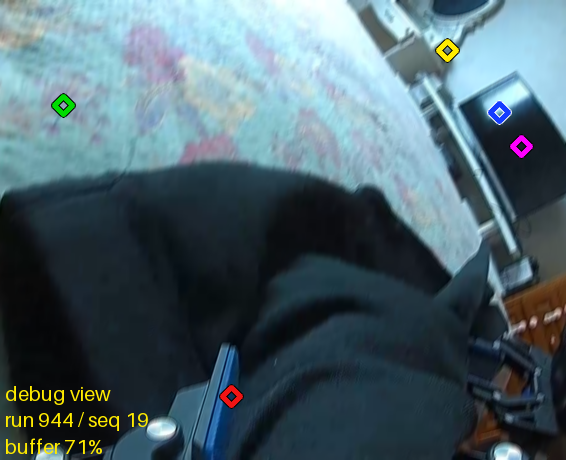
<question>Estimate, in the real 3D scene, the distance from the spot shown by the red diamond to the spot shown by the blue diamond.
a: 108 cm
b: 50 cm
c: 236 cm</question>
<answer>c</answer>
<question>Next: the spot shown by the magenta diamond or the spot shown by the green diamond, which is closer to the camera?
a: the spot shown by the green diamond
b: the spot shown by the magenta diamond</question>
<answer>a</answer>
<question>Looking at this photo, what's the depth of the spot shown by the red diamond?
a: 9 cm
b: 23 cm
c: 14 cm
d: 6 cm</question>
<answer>a</answer>
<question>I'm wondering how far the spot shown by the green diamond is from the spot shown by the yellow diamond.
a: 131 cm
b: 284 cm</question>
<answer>b</answer>
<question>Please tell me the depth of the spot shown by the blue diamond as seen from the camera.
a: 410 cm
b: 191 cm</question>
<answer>b</answer>
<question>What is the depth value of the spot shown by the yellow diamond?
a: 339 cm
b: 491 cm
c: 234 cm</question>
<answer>c</answer>
